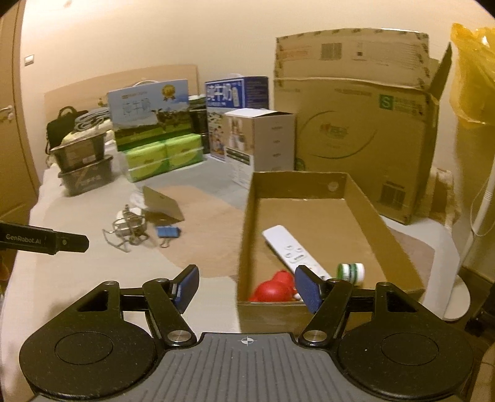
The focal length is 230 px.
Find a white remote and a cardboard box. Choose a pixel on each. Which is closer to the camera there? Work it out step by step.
White remote: at (277, 236), depth ≈ 36.2 cm
Cardboard box: at (260, 137), depth ≈ 49.2 cm
Depths: 36.2 < 49.2
Closer to the camera: white remote
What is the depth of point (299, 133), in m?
0.541
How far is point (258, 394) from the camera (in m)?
0.036
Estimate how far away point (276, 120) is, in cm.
49.7
